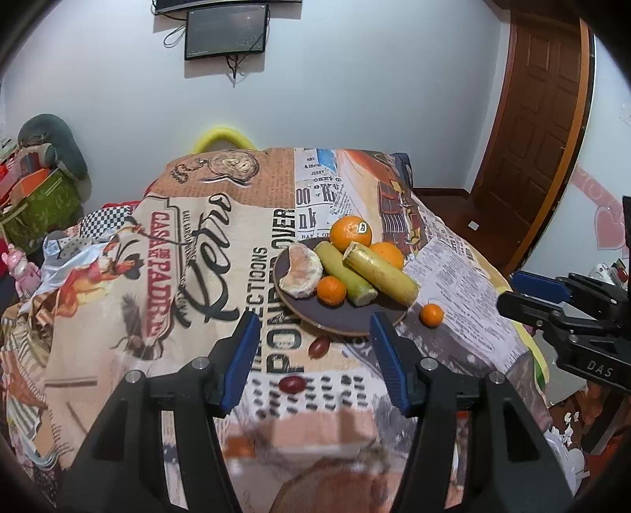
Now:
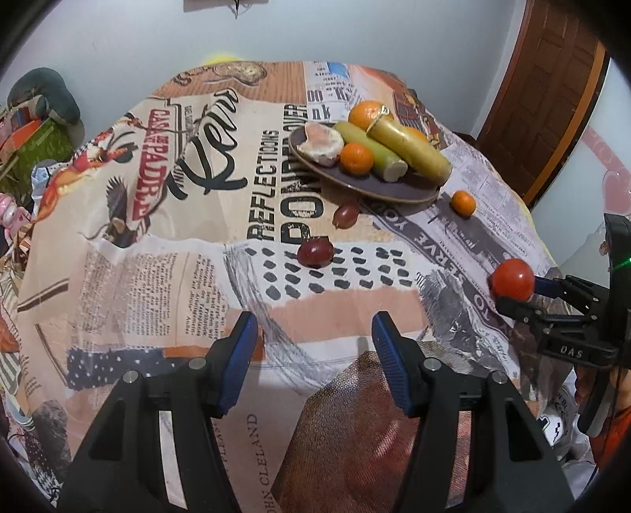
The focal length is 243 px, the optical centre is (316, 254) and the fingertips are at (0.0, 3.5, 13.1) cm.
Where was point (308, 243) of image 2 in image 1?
[286, 379]
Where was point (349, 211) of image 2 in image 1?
[321, 346]
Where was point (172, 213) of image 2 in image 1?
[180, 341]
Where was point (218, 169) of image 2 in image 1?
[214, 297]
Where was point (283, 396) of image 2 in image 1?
[267, 481]
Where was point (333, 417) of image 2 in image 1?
[299, 496]
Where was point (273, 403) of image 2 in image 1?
[260, 484]
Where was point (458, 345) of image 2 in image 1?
[401, 449]
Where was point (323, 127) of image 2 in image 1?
[305, 250]
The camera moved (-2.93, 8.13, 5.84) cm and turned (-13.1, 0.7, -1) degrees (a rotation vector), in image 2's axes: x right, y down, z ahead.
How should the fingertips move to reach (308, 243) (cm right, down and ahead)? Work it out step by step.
Same point in image 1: (286, 379)
Lens distortion: too large to triangulate
Depth by eye ~ 18.8 cm
Right of the camera = (x - centre x) * depth / focal length = (308 - 316) * 18.8 / 243 = -0.6 cm
Down from the camera = (y - centre y) * depth / focal length = (243 - 254) * 18.8 / 243 = -0.9 cm
From the fingertips = (right, down, depth) - fingertips = (-0.6, -0.9, 18.8) - (0.0, 3.5, 13.1) = (-0.6, -4.4, 5.7) cm
Between the fingers? no
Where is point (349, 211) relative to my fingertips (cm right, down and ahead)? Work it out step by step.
Same point in image 1: (321, 346)
Lens distortion: too large to triangulate
Depth by eye ~ 21.7 cm
Right of the camera = (x - centre x) * depth / focal length = (349 - 316) * 21.7 / 243 = 2.9 cm
Down from the camera = (y - centre y) * depth / focal length = (211 - 254) * 21.7 / 243 = -3.8 cm
From the fingertips = (right, down, depth) - fingertips = (2.9, -3.8, 21.7) - (0.0, 3.5, 13.1) = (2.9, -7.3, 8.6) cm
Between the fingers? no
